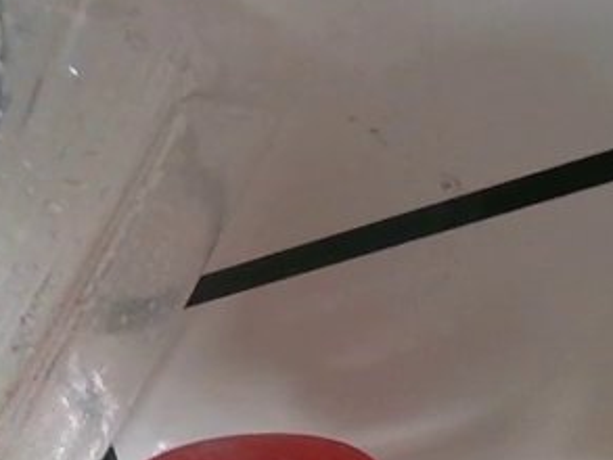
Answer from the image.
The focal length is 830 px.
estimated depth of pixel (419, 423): 4.5 in
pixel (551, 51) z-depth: 4.2 in
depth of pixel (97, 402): 4.9 in
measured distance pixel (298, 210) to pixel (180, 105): 0.9 in
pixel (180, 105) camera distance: 4.7 in
